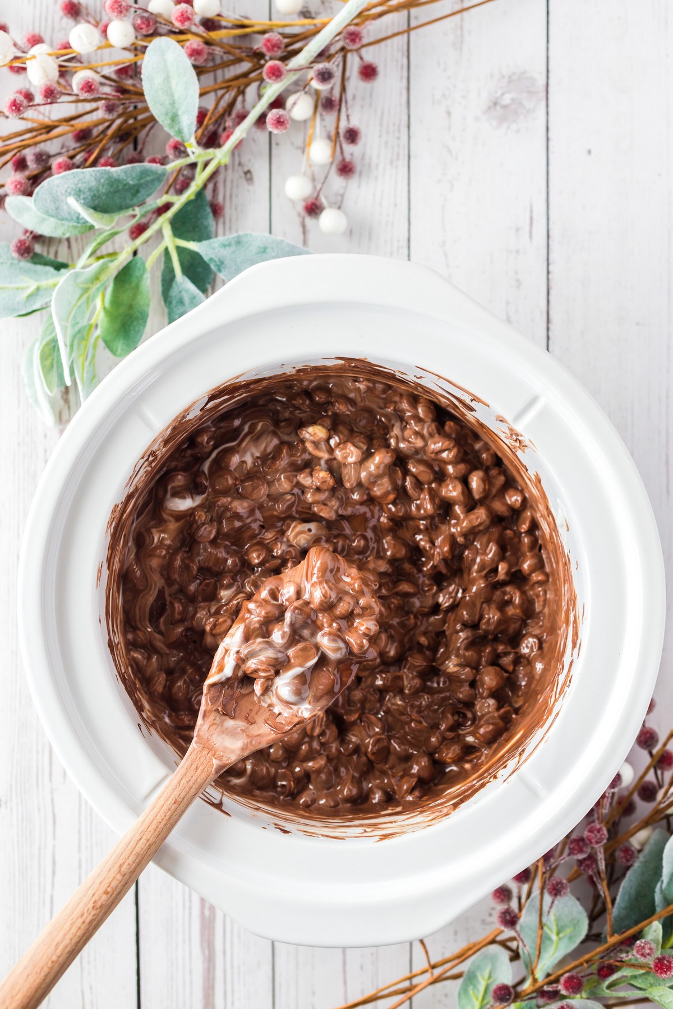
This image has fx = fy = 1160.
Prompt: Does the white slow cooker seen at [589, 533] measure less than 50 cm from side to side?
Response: Yes

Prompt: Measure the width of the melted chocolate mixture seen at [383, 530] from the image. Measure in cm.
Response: Around 21.3 cm across.

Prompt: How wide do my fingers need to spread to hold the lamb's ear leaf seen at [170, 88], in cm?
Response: Probably around 2.6 cm.

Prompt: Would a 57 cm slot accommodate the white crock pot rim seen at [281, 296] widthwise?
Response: Yes

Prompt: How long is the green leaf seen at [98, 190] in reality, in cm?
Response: close to 6.5 cm

